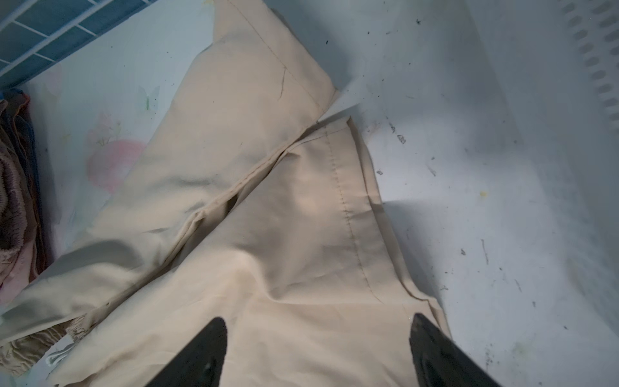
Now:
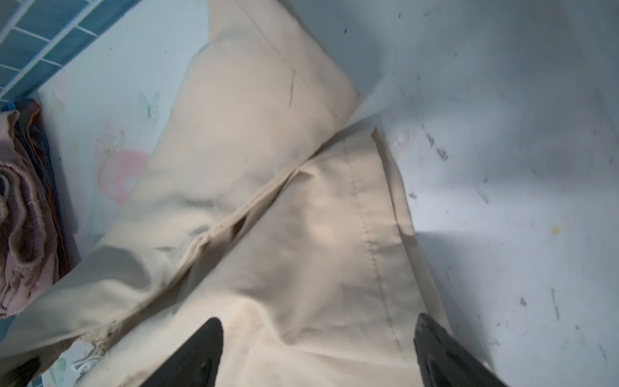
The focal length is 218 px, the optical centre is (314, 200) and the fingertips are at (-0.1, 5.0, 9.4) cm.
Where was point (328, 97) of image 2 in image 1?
[312, 89]
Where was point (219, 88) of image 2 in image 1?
[219, 81]
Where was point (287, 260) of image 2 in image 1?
[276, 224]
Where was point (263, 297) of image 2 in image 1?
[256, 252]
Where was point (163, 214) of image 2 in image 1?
[159, 196]
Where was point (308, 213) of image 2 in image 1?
[294, 187]
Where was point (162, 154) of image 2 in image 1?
[160, 142]
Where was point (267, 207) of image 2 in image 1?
[258, 183]
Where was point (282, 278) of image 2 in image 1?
[272, 240]
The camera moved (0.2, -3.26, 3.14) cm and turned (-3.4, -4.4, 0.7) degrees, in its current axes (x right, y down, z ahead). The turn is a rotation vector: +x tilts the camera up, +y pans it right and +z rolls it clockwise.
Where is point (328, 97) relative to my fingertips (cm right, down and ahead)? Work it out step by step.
Same point in image 1: (312, 89)
Lens distortion: small, but non-square pixels can throw off triangulation
Depth: about 16.7 cm
Right of the camera: about 1.1 cm
Down from the camera: about -7.4 cm
From the fingertips = (right, down, depth) - fingertips = (1.1, -7.4, 16.7) - (-0.1, 5.0, 9.4) = (1.2, -12.4, 7.3) cm
Would closing now pinch that exact spot? no
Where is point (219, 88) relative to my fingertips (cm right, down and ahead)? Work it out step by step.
Same point in image 1: (219, 81)
Lens distortion: small, but non-square pixels can throw off triangulation
Depth: about 19.0 cm
Right of the camera: about -8.3 cm
Down from the camera: about -9.2 cm
From the fingertips = (right, down, depth) - fingertips = (-8.3, -9.2, 19.0) - (-0.1, 5.0, 9.4) = (-8.2, -14.2, 9.6) cm
Would closing now pinch that exact spot? no
